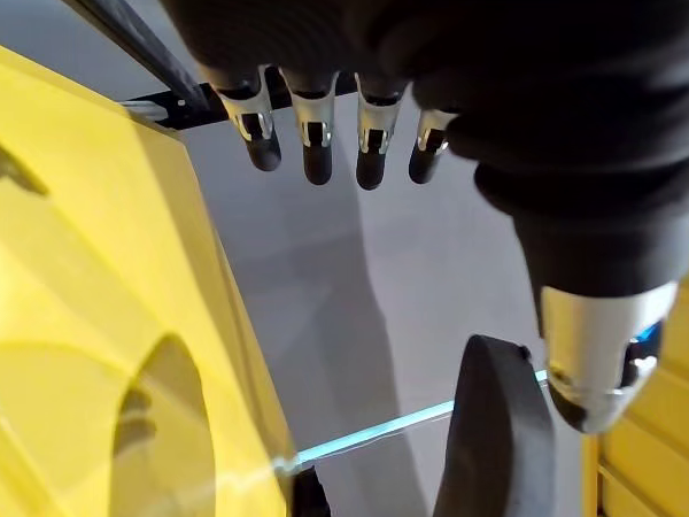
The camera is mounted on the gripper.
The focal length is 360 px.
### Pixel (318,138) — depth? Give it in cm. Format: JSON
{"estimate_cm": 17.5}

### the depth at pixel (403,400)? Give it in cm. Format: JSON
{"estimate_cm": 90.9}

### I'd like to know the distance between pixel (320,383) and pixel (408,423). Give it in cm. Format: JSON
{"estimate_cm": 27.6}

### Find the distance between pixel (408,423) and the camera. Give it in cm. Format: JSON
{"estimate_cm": 92.6}

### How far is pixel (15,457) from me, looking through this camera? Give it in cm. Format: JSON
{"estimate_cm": 9.6}

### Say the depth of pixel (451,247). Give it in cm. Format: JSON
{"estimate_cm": 82.8}

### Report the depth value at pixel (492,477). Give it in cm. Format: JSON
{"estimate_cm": 13.7}

